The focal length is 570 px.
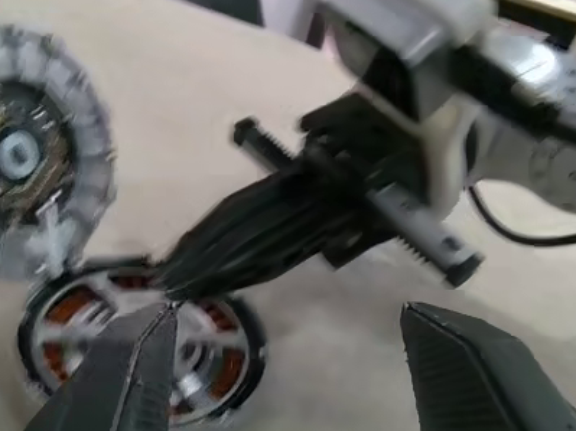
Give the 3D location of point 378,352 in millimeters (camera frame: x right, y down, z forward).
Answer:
(43, 64, 267)

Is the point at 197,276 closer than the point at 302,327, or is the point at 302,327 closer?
the point at 197,276

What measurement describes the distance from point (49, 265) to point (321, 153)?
0.354ft

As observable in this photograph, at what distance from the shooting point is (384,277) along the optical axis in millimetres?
321

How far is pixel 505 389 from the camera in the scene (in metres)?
0.070

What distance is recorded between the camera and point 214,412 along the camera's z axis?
0.597 ft

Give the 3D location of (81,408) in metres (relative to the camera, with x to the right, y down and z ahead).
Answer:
(-0.025, 0.023, 0.065)

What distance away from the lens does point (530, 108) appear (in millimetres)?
172

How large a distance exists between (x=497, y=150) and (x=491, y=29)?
107mm

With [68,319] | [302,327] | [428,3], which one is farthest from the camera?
[302,327]

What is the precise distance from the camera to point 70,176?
0.218 meters

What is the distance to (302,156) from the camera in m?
0.213

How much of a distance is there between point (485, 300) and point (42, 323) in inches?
9.60

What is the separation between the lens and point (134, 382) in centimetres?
7.0

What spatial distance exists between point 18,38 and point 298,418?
175 millimetres

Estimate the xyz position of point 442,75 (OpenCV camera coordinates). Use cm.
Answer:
(4.5, -4.0, 17.3)

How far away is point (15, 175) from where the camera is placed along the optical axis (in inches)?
7.69

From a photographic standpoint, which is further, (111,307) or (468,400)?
(111,307)

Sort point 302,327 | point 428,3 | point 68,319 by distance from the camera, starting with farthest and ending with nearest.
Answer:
point 302,327 > point 68,319 > point 428,3

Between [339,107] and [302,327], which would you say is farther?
[302,327]

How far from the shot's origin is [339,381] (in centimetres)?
24.3

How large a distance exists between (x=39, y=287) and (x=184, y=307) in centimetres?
5.5

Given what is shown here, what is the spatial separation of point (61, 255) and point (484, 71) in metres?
0.157
